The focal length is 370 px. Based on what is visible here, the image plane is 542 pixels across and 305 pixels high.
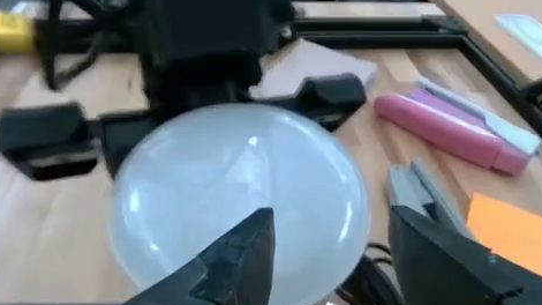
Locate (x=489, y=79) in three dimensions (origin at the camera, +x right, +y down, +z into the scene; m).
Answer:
(0.308, -0.103, 0.507)

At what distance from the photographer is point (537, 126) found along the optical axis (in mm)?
424

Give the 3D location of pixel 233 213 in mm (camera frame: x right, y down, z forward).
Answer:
(-13, 21, 132)

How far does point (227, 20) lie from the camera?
5.90 inches

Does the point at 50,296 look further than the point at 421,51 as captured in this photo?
No

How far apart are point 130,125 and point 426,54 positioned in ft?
1.652

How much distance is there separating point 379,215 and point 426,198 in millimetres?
44

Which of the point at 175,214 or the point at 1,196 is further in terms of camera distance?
the point at 1,196

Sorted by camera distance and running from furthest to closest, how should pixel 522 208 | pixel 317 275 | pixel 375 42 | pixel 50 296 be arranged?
1. pixel 375 42
2. pixel 522 208
3. pixel 50 296
4. pixel 317 275

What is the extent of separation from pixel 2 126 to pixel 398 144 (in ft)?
1.143

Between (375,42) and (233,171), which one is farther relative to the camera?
(375,42)

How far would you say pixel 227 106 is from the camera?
6.38 inches

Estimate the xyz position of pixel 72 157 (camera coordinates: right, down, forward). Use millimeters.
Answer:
(-94, 3, 185)

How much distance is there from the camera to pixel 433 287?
3.02 inches

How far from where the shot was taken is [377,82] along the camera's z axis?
1.631ft

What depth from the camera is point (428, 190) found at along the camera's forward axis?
1.050 feet

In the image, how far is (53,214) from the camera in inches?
13.00

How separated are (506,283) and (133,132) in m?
0.158

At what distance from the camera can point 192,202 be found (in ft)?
0.444

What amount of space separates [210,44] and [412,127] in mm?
319

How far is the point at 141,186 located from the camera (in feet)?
0.456

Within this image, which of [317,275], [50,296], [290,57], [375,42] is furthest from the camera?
[375,42]

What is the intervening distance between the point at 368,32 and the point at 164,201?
51.5 cm
